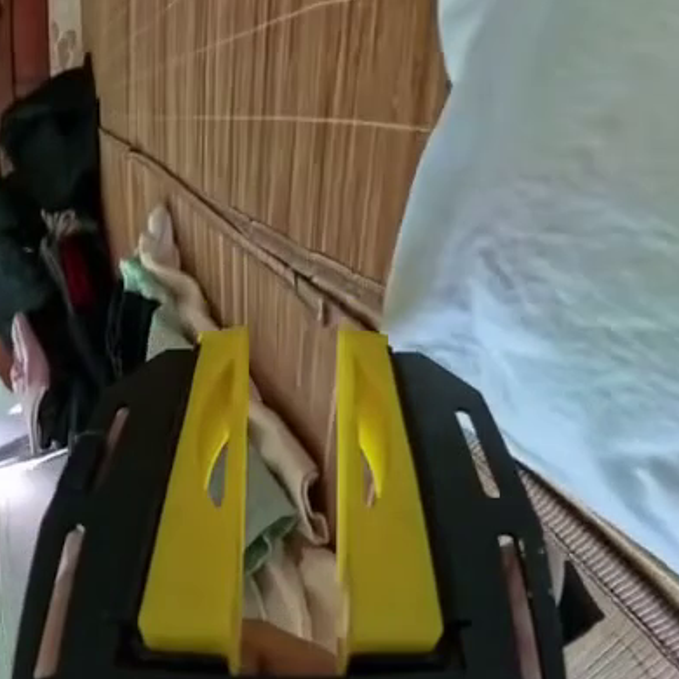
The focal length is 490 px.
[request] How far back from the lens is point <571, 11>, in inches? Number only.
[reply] 4.3
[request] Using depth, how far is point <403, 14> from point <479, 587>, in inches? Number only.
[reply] 8.2
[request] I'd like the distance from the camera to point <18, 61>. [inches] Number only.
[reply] 50.5
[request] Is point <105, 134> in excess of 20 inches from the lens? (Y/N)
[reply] Y
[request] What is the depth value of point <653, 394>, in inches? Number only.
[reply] 4.3
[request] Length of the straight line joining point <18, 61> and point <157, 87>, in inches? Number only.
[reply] 50.8
